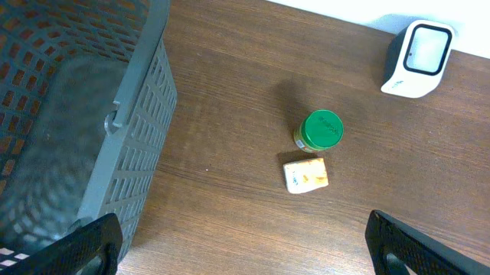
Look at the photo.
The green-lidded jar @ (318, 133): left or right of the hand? right
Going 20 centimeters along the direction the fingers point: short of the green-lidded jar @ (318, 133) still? yep
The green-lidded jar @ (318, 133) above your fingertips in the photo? yep
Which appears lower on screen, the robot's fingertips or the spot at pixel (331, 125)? the robot's fingertips
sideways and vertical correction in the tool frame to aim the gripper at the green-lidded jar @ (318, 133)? right by 12.3 centimeters / down by 10.5 centimeters
